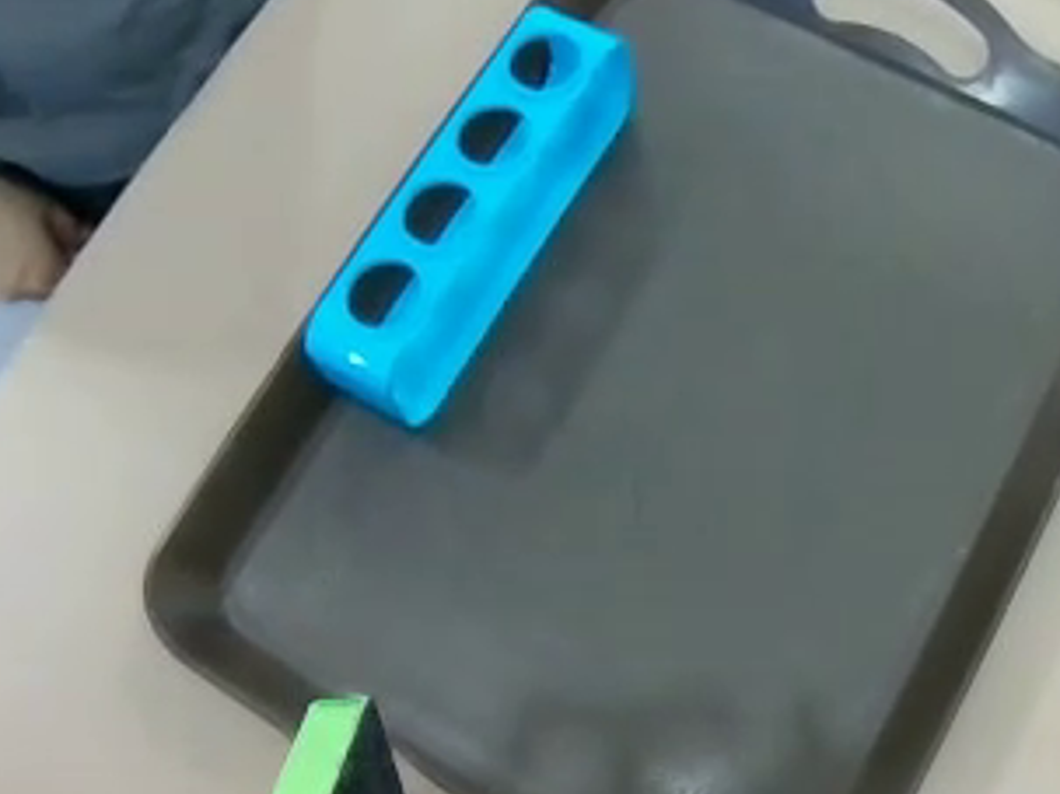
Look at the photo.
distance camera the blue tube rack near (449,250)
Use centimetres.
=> The depth is 46.3 cm.
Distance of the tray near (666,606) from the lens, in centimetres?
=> Looks like 47.1 cm.
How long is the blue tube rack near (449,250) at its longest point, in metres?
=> around 0.174 m
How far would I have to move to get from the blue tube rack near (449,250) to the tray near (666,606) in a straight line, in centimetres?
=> Looks like 15.6 cm.
